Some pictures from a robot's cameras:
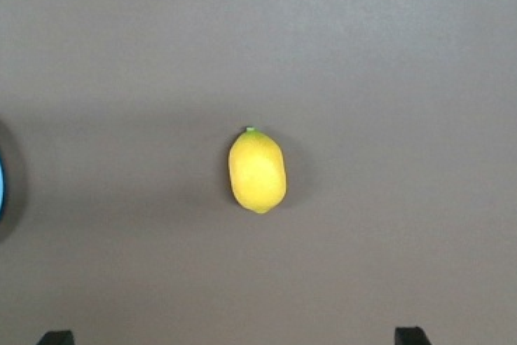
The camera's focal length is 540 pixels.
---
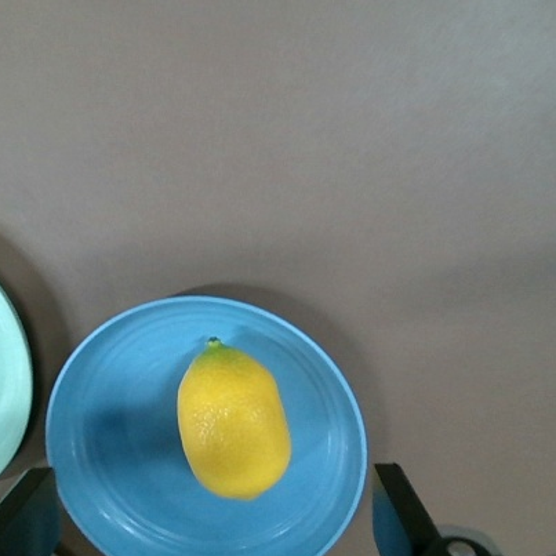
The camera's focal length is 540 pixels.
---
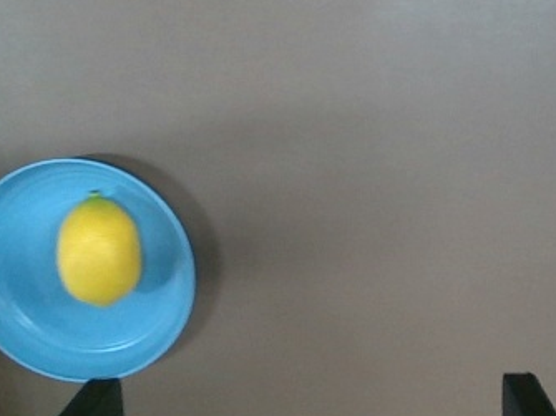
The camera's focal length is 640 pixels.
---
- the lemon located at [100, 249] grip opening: 6.1 centimeters
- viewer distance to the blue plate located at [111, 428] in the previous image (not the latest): 33.4 centimeters
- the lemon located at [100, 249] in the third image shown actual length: 8.7 centimeters
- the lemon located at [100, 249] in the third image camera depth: 48.9 centimeters
